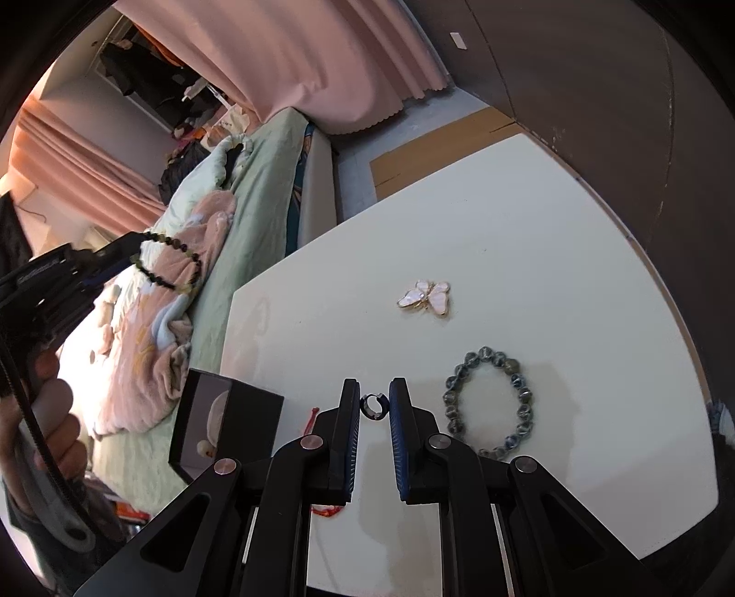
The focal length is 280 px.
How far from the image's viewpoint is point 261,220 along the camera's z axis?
1.813 ft

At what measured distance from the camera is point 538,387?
0.139 meters

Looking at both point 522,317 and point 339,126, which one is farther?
point 339,126

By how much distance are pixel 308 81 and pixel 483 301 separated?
1522 millimetres

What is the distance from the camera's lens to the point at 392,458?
0.555ft

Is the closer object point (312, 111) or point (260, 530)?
point (260, 530)

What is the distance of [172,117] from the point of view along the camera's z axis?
1282 millimetres

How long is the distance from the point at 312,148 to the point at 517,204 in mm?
1124

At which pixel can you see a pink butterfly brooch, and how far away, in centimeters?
(425, 297), 20.5 centimeters

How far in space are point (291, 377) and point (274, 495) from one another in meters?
0.206

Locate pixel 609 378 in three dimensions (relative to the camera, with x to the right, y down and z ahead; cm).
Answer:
(13.3, 3.5, 11.4)

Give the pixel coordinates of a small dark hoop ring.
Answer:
(375, 407)

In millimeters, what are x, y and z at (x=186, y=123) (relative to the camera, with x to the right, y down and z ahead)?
(-1644, -1707, 1655)

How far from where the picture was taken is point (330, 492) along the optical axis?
0.203ft

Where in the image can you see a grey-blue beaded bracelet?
(492, 404)

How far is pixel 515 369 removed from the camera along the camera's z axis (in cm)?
14.8

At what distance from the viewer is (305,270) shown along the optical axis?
31.1 cm

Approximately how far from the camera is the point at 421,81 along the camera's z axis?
111.4 centimetres

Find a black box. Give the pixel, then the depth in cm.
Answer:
(225, 427), 19.0 cm

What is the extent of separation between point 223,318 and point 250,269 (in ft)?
0.376

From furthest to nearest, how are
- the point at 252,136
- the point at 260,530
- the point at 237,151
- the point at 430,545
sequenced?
the point at 252,136, the point at 237,151, the point at 430,545, the point at 260,530
